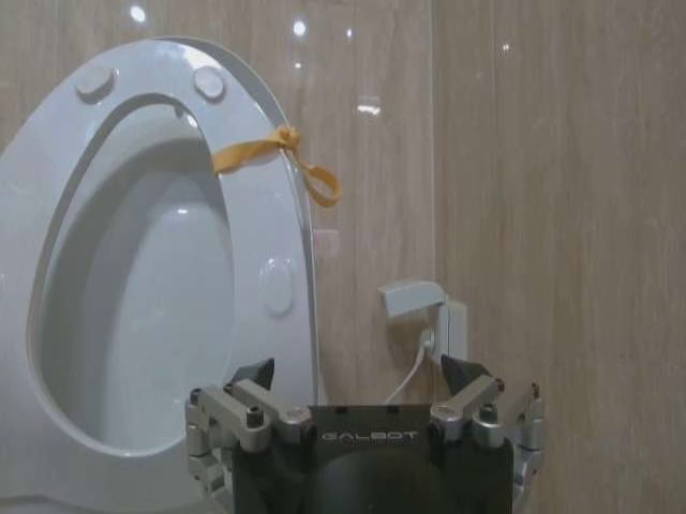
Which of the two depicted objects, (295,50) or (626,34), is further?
(295,50)

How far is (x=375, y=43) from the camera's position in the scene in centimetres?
76.4

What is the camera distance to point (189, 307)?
45.4cm

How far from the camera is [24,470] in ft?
1.155

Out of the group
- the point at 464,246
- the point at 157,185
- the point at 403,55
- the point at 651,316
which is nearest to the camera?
the point at 651,316

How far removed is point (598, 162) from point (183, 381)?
1.707 ft

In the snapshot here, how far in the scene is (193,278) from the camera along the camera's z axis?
1.505 ft

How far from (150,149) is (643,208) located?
56.6 cm

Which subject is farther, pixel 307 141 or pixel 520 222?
pixel 307 141

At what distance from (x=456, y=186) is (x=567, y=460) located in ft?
1.372

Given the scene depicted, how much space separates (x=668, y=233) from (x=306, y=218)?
344mm

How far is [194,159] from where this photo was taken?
18.70 inches

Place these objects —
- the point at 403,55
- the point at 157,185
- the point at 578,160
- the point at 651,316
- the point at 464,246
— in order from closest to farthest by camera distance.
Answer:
the point at 651,316
the point at 578,160
the point at 157,185
the point at 464,246
the point at 403,55

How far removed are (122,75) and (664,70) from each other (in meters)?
0.555

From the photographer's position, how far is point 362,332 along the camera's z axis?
700mm

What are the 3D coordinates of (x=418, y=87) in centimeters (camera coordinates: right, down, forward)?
(16.0, -29.3, 77.4)

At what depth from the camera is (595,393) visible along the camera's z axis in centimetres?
36.9

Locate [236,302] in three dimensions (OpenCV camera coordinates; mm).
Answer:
(-117, 32, 370)

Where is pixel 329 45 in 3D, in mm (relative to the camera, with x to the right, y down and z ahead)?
(-36, -347, 742)

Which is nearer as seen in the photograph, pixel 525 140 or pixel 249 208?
pixel 249 208

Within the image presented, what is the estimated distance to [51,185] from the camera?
0.377m

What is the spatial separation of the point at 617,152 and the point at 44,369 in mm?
644

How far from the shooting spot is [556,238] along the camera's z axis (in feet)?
1.401
